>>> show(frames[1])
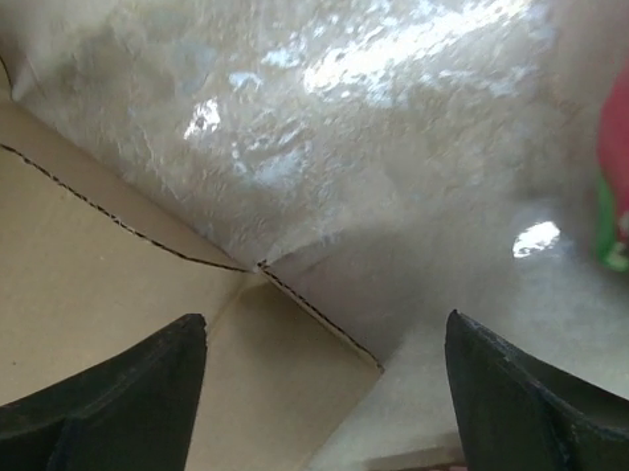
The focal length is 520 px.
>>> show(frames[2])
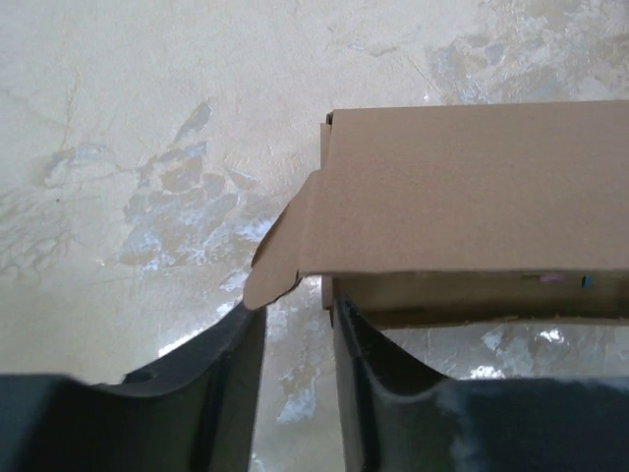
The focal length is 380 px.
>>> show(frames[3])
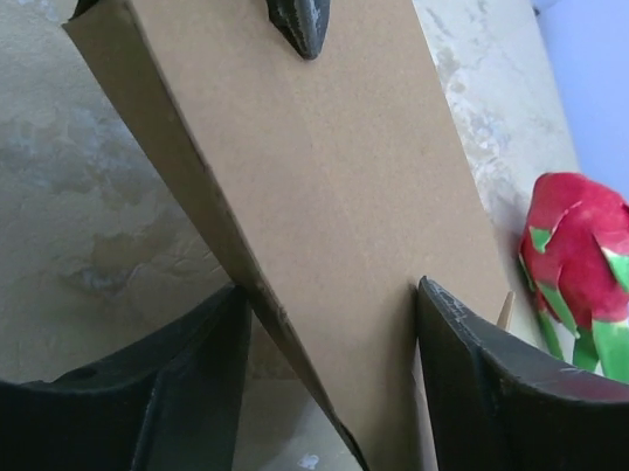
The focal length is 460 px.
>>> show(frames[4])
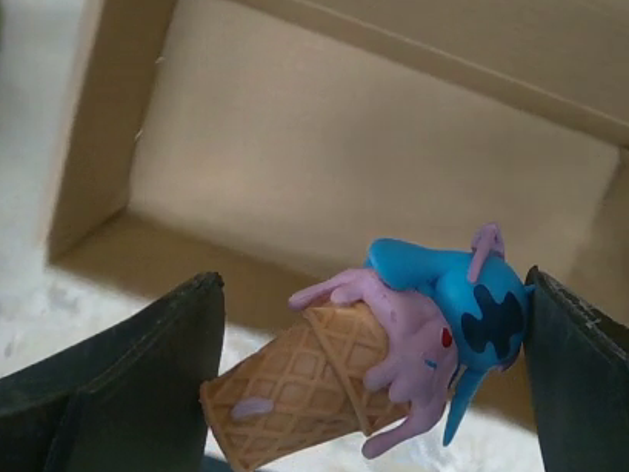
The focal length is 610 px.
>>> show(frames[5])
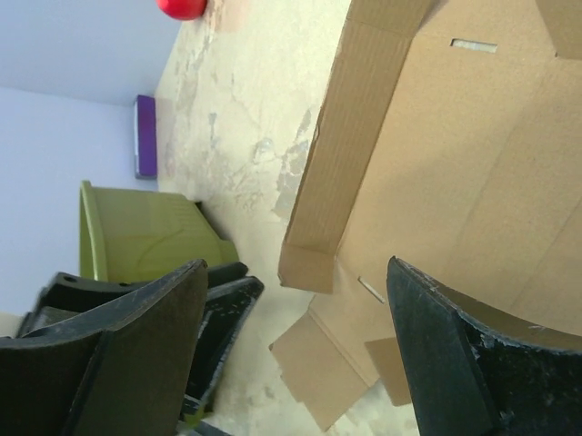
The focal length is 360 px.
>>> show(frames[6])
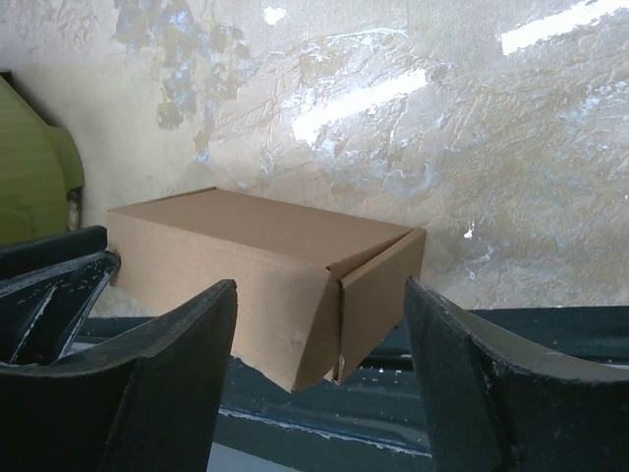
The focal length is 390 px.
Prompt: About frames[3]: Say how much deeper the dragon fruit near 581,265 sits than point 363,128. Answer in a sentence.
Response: The dragon fruit near 581,265 is more remote from the camera than point 363,128 by 19.5 centimeters.

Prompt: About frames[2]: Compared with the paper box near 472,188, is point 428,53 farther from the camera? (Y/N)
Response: Y

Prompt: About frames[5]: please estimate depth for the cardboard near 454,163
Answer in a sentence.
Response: The distance from the camera to the cardboard near 454,163 is 21.5 centimeters.

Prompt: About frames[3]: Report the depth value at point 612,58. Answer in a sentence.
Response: The camera is separated from point 612,58 by 63.1 centimeters.

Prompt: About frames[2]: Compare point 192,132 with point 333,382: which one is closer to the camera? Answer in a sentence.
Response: In the comparison between point 192,132 and point 333,382, the closer to the camera is point 333,382.

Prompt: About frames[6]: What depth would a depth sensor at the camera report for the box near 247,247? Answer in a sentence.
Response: The estimated depth of the box near 247,247 from the camera is 18.1 centimeters.

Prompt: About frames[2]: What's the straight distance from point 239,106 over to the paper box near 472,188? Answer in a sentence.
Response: Between point 239,106 and the paper box near 472,188, the distance is 20.0 centimeters.

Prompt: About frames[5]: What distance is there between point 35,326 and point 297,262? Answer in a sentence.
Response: Measured point to point, point 35,326 and point 297,262 are 17.7 centimeters apart.

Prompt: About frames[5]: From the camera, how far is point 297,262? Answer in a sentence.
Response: The depth at point 297,262 is 29.4 centimeters.

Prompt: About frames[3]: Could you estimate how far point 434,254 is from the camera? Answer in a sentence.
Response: The camera sees point 434,254 at a depth of 15.8 centimeters.

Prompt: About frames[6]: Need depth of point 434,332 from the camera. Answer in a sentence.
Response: The distance between the lens and point 434,332 is 10.9 centimeters.

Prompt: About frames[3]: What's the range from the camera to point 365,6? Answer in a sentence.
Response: Point 365,6 has a depth from the camera of 13.7 centimeters.

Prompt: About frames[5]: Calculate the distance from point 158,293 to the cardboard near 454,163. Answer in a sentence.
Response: Between point 158,293 and the cardboard near 454,163, the distance is 18.5 centimeters.

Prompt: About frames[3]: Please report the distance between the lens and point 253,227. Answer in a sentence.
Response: The depth of point 253,227 is 10.0 centimeters.

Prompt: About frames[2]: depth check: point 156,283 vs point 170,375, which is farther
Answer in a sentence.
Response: Out of point 156,283 and point 170,375, the one further from the camera is point 156,283.

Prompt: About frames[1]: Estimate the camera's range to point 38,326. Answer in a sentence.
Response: From the lens, point 38,326 is about 18.0 centimeters away.

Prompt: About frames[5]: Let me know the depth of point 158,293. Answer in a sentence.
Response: The depth at point 158,293 is 10.2 centimeters.

